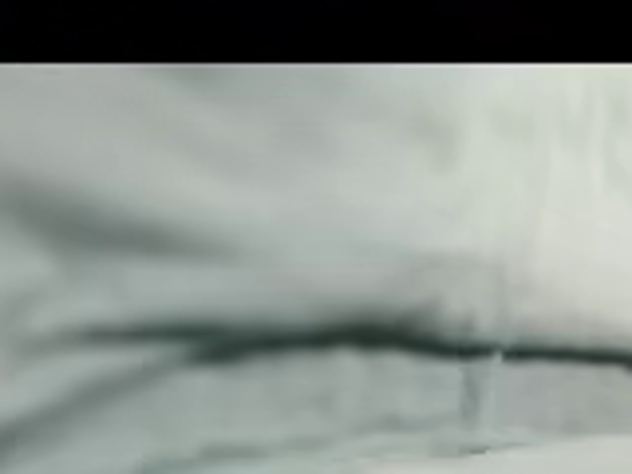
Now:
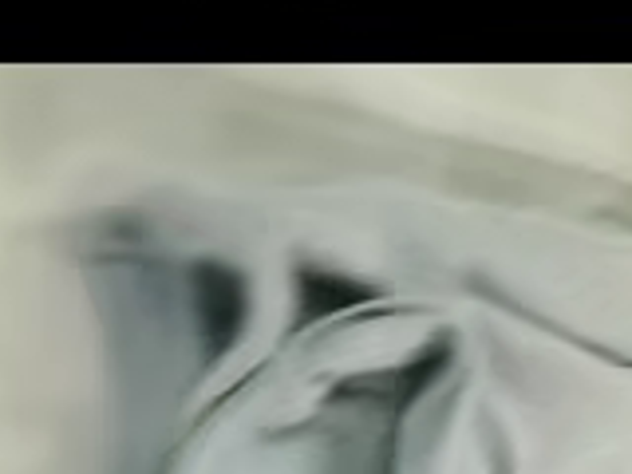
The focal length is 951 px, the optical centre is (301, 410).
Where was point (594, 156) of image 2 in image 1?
out of view
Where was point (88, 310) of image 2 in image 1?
out of view
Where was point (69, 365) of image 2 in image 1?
out of view
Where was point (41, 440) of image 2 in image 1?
out of view
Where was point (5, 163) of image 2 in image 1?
out of view
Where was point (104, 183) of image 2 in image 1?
out of view
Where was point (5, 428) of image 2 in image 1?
out of view
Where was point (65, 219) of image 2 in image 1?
out of view
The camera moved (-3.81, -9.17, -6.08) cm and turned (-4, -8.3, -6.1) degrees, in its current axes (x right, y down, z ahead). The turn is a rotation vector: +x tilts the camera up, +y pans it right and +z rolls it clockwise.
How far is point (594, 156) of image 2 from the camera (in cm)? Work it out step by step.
Match in image 1: out of view, so can't triangulate
Estimated depth ≈ 32.7 cm
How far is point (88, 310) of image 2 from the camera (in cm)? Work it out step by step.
Match in image 1: out of view, so can't triangulate
Estimated depth ≈ 23.5 cm
